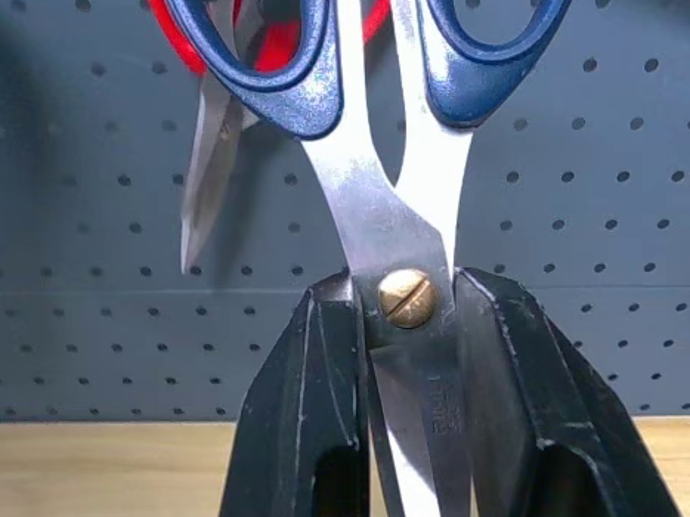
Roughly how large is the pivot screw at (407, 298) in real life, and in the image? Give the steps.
Real size ≈ 1.0 cm
Endpoints: (407, 269), (407, 328)
Size in the image = 328 - 269 = 59 px
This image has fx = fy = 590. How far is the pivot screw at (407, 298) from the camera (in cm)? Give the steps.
Depth = focal length · real size / size in the image = 590 · 1.0 / 59 = 10.0 cm
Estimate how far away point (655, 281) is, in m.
0.31
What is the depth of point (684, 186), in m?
0.28
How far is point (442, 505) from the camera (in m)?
0.10
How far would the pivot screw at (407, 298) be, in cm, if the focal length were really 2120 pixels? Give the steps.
Depth = focal length · real size / size in the image = 2120 · 1.0 / 59 = 35.9 cm
